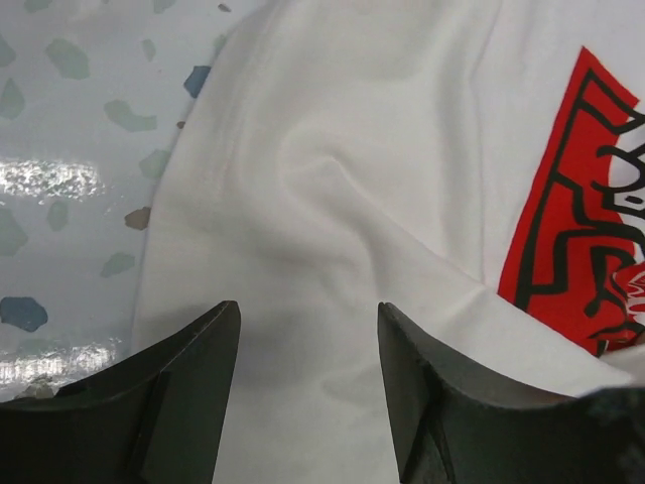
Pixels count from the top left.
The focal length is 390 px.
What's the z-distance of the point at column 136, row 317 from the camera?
Around 6.1 inches.

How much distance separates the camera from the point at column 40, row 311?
Close to 5.6 inches.

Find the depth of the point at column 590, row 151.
Roughly 10.4 inches from the viewpoint.

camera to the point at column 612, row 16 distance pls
Estimated at 10.6 inches.

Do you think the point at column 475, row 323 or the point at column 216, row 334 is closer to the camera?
The point at column 216, row 334 is nearer the lens.

